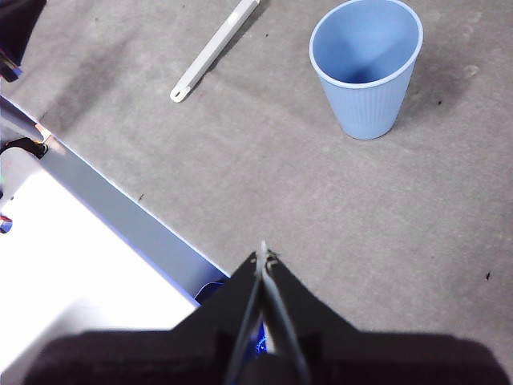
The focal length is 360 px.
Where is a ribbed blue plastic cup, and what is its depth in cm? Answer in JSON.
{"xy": [365, 44], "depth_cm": 30.9}
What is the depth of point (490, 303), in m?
0.284
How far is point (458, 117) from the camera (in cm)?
34.0
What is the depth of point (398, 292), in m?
0.306
